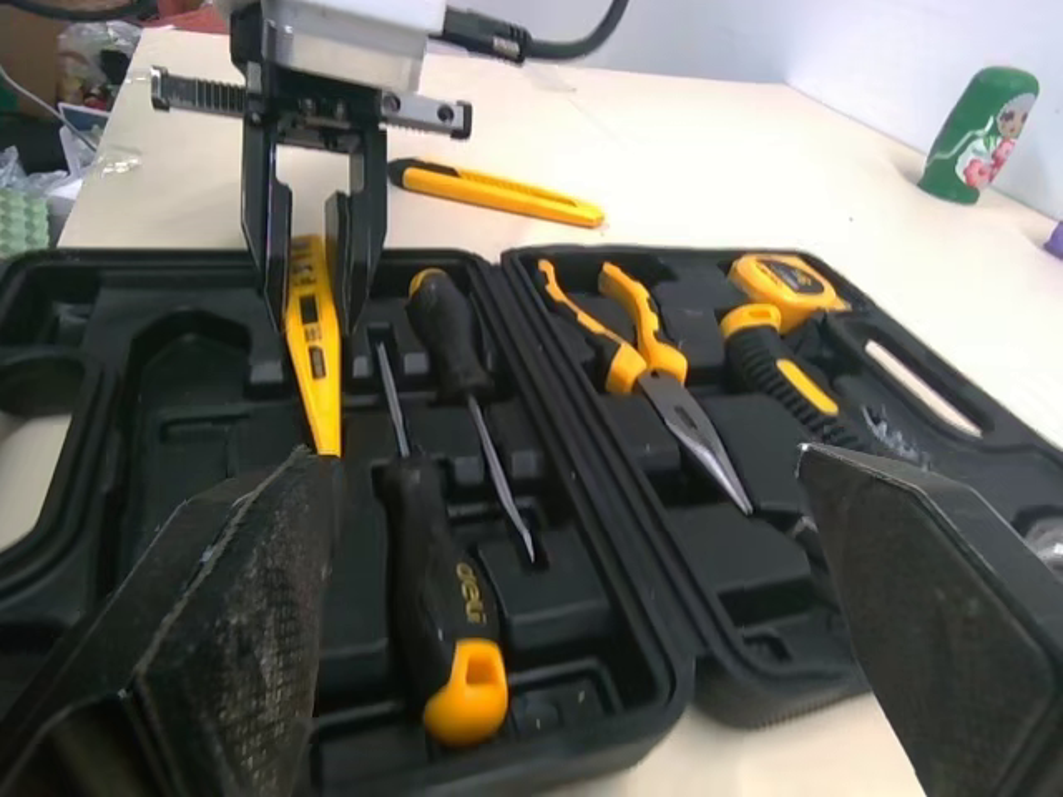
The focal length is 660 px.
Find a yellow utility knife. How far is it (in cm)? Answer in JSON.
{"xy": [499, 195], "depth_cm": 42.1}
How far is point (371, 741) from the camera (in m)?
0.15
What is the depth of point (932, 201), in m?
0.59
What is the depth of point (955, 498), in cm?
7.0
